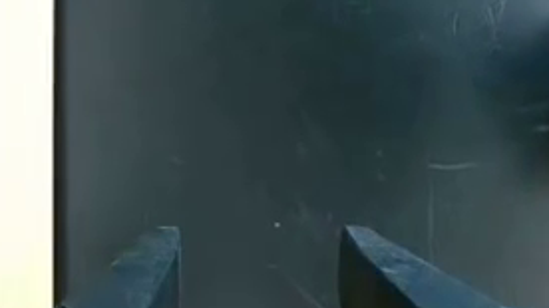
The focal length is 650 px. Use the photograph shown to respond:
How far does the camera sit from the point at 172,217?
0.325 m

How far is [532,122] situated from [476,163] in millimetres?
46

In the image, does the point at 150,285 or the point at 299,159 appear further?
the point at 299,159

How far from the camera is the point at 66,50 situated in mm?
327

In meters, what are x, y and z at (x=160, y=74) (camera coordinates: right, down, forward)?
(-0.061, -0.042, 0.338)

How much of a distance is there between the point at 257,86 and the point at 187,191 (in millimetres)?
69

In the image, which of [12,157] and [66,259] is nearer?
[12,157]

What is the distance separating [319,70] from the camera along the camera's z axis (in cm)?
36.1

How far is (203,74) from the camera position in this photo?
1.128ft

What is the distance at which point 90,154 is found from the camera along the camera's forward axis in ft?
1.050

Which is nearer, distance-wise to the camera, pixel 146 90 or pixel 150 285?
pixel 150 285

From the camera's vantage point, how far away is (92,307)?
74 millimetres

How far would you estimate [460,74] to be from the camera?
1.260 feet

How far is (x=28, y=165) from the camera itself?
0.271 metres

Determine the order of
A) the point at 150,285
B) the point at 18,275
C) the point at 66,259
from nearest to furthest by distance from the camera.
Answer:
the point at 150,285
the point at 18,275
the point at 66,259

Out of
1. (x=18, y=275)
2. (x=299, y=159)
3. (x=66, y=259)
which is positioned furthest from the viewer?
(x=299, y=159)

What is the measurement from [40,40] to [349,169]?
172 millimetres

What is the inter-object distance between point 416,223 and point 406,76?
83mm

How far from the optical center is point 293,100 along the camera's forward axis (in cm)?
35.4

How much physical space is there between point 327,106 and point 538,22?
147 mm

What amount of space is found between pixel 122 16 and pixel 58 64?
4.3 cm

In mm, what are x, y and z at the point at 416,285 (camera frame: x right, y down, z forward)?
(18, 17, 85)

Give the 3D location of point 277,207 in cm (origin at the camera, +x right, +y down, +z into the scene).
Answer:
(0.1, 2.8, 34.0)
